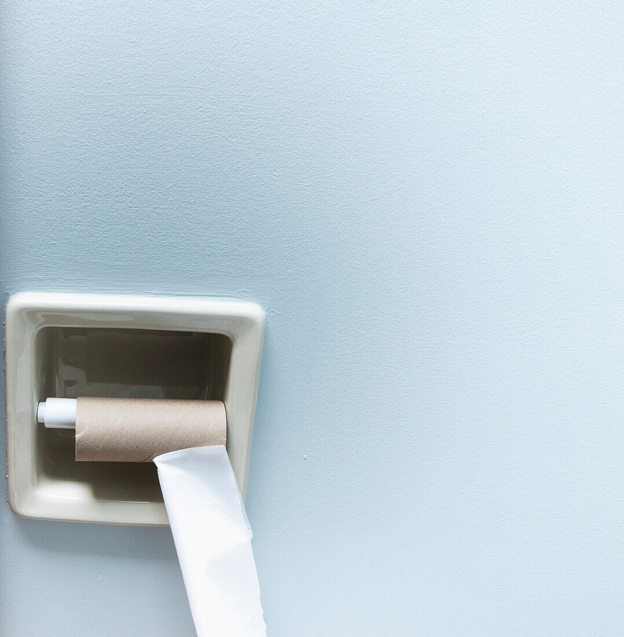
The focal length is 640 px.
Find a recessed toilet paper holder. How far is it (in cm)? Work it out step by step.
Position in the image: (124, 371)
Edge pixels: (7, 457), (260, 308)
Size in the image = √((260 - 7)² + (457 - 308)²) = 294 px
Real size ≈ 20.1 cm
Distance = focal length × real size / size in the image = 640 × 20.1 / 294 = 43.8 cm
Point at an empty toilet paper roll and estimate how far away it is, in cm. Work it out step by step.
Position in the image: (145, 428)
Edge pixels: (76, 432), (225, 421)
Size in the image = √((225 - 76)² + (432 - 421)²) = 149 px
Real size ≈ 9.5 cm
Distance = focal length × real size / size in the image = 640 × 9.5 / 149 = 40.8 cm
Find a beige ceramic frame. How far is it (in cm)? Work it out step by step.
Position in the image: (116, 316)
Edge pixels: (7, 451), (262, 312)
Size in the image = √((262 - 7)² + (451 - 312)²) = 290 px
Real size ≈ 19.0 cm
Distance = focal length × real size / size in the image = 640 × 19.0 / 290 = 41.9 cm
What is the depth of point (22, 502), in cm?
43.3
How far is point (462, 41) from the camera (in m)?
0.407
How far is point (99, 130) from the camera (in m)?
0.403
